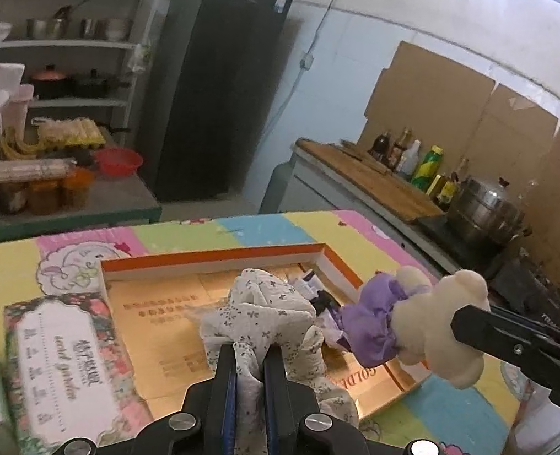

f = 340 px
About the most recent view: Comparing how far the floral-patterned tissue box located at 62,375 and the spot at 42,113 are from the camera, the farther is the spot at 42,113.
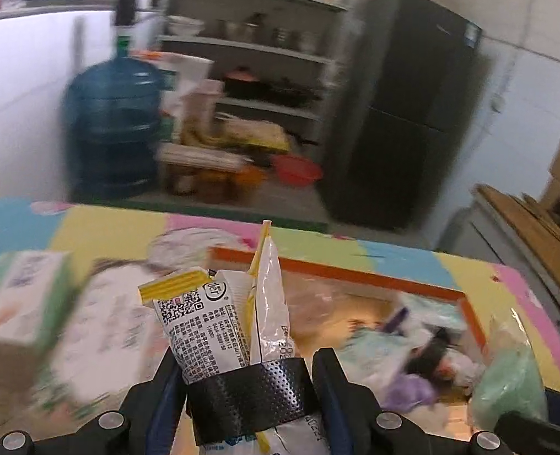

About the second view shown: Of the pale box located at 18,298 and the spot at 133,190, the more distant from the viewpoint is the spot at 133,190.
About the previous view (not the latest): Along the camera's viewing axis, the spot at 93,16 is 1.55 m out.
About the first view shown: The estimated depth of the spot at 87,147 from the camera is 1.20 m.
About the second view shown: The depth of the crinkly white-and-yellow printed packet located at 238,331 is 0.10 m.
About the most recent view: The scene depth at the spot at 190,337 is 0.10 m.
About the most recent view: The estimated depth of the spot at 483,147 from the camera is 1.76 m.
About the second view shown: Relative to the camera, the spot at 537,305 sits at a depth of 0.45 m.
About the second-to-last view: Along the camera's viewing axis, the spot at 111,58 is 1.78 m out.
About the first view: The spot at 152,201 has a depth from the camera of 1.03 m.
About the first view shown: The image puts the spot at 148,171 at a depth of 2.02 m.
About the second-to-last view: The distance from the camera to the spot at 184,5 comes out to 1.62 m.
